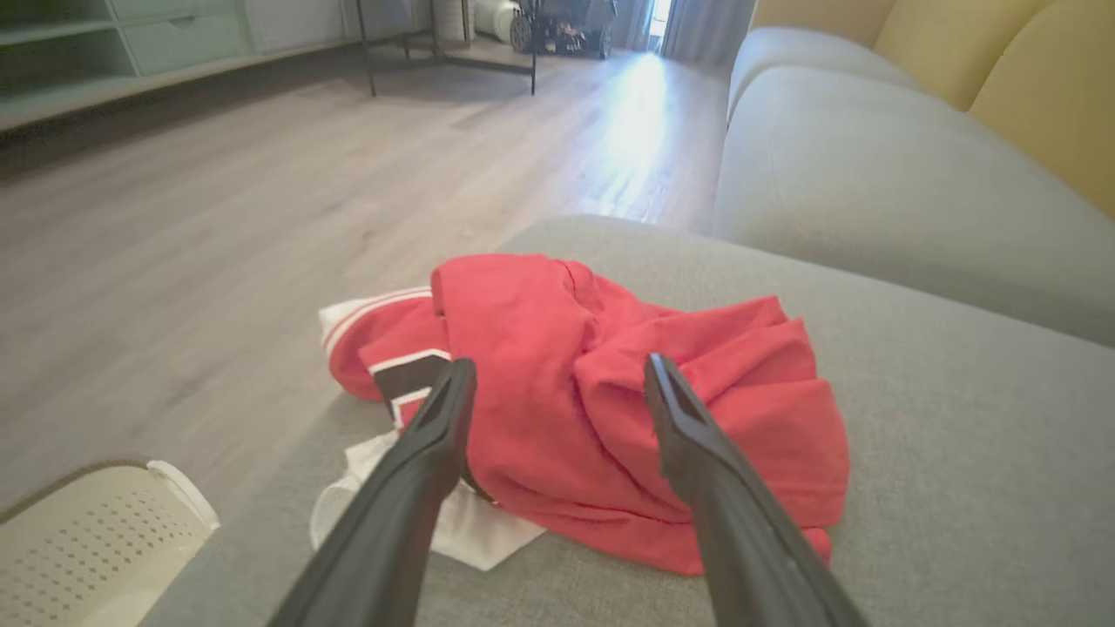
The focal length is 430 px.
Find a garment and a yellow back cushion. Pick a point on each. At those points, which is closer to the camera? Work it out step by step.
Garment: pixel (555, 332), depth ≈ 17.2 cm
Yellow back cushion: pixel (946, 36), depth ≈ 134.2 cm
Comparison: 17.2 < 134.2
Answer: garment
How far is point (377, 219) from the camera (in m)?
1.070
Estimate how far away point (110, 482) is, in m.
0.411
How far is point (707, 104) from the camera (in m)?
2.192
